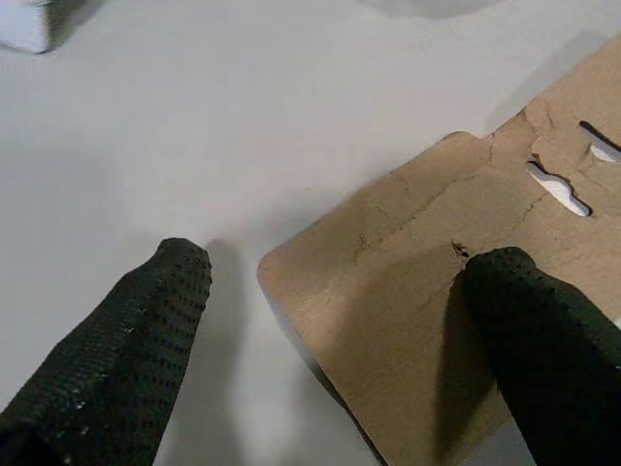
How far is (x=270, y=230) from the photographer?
0.382 ft

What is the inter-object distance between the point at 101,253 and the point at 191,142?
0.154 feet

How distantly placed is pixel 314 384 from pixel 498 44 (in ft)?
0.46

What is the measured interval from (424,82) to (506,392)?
0.351 feet

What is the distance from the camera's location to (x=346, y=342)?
9.4 cm

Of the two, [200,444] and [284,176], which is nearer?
[200,444]

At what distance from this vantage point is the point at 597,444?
58 mm

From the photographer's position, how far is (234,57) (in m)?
0.16

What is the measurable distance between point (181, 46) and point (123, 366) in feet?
0.47

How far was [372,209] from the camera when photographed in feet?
0.38

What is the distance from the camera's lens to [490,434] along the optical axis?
3.37 inches

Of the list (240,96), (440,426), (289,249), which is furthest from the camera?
(240,96)

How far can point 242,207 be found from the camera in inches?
4.79

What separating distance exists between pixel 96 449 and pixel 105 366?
0.01 metres

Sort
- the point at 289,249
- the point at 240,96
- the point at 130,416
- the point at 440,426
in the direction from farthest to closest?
the point at 240,96 > the point at 289,249 > the point at 440,426 > the point at 130,416

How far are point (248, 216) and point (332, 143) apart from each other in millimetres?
38

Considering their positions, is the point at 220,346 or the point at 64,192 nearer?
the point at 220,346

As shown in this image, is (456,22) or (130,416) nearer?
(130,416)

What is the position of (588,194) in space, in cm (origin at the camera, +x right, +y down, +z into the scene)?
(8.4, -1.0, 11.6)

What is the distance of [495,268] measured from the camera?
8.5cm

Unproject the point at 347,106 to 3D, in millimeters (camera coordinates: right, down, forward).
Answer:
(15, -43, 139)

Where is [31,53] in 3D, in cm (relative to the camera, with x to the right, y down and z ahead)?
(-11.2, -7.2, 16.3)

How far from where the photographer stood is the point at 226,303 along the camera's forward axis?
0.11 metres
